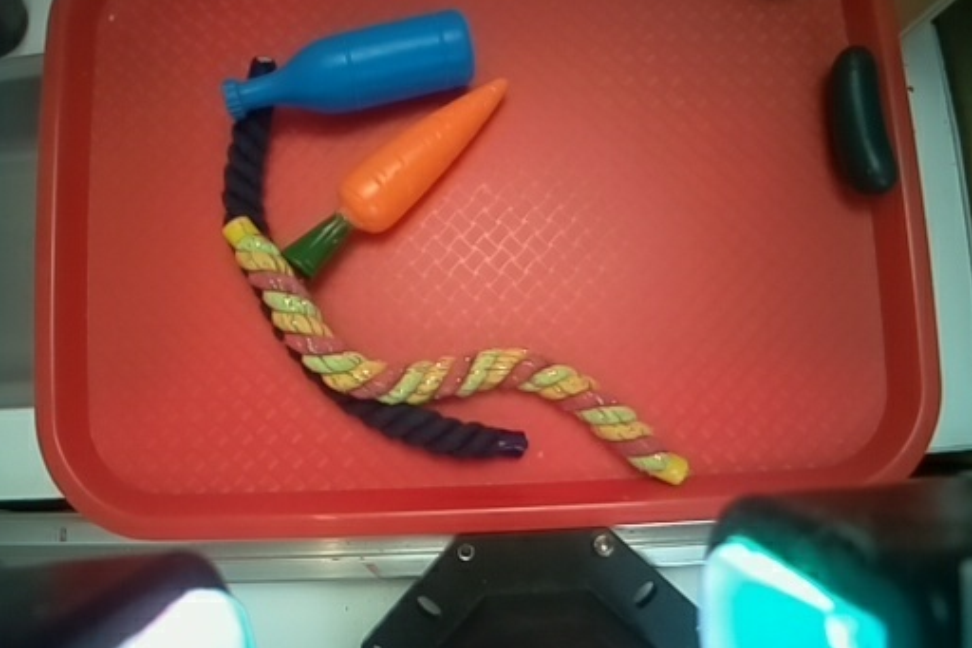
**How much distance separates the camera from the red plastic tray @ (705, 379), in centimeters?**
I'd estimate 28.2 centimeters.

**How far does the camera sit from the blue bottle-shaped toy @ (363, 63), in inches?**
Maybe 10.3 inches.

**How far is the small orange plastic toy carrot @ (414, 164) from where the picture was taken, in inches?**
Looks like 10.6 inches.

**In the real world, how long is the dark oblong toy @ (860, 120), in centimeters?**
Roughly 6.8 centimeters.

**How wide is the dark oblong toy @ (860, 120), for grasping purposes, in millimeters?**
Roughly 24 millimeters.

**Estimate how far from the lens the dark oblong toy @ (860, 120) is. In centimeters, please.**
The dark oblong toy @ (860, 120) sits about 27.3 centimeters away.

